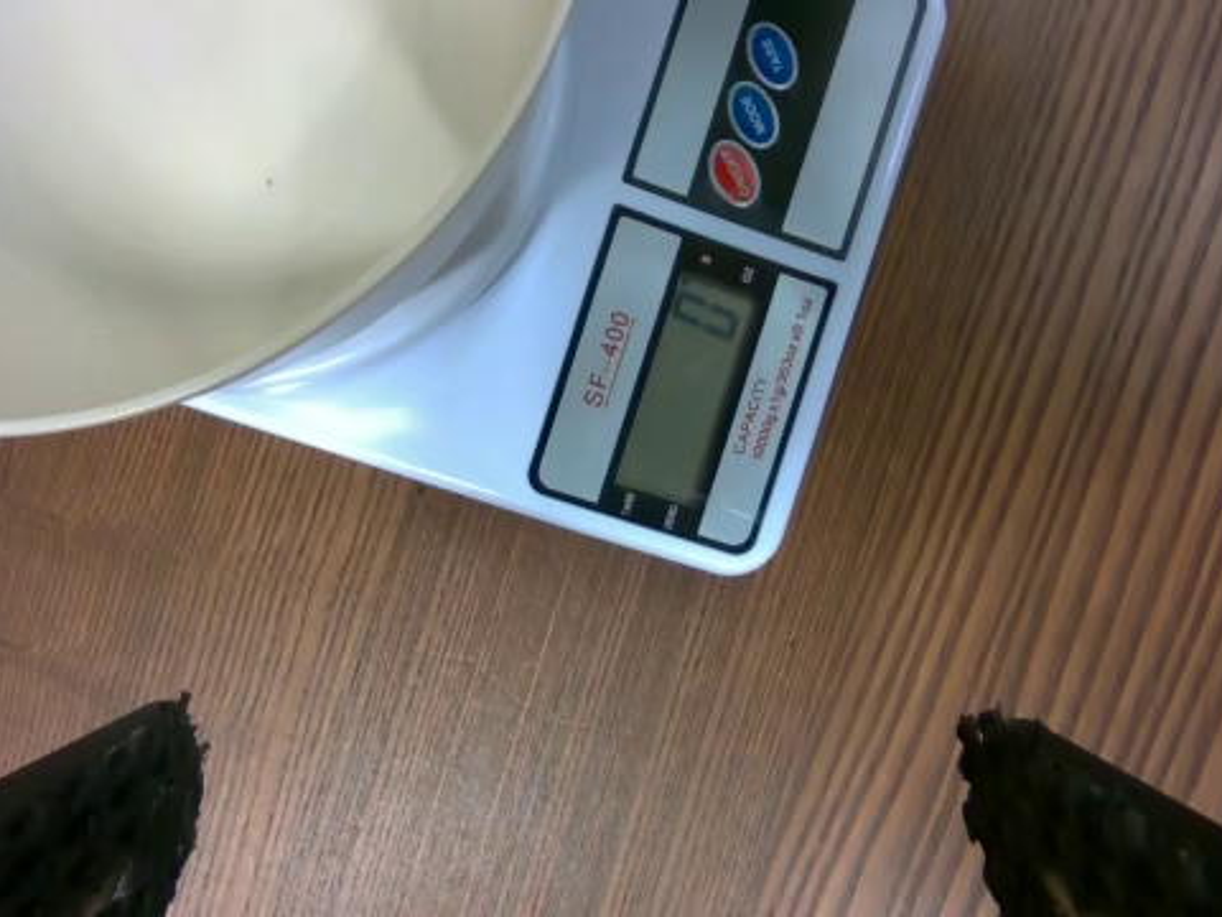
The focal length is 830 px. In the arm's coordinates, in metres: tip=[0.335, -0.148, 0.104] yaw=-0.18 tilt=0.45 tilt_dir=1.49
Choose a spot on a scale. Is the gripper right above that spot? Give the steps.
Scale: at (591, 383)
Going straight down, the gripper lands at: (622, 589)
Gap right in the picture ~ -0.007 m
Gap up in the picture ~ 0.051 m
Picture right, in the arm's axes = (cos(yaw), sin(yaw)) = (cos(-0.18), sin(-0.18)) = (0.984, -0.179)
Picture up, in the arm's axes = (-sin(yaw), cos(yaw)) = (0.179, 0.984)
Move = gap right * picture right + gap up * picture up = -0.007 * (0.984, -0.179) + 0.051 * (0.179, 0.984) = (0.002, 0.051) m
New position = tip + move = (0.335, -0.148) + (0.002, 0.051) = (0.337, -0.097) m
Distance to move = sqrt(0.002**2 + 0.051**2) = 0.051 m
Lined up (within 0.02 m)? 0.051 >= 0.02, so no
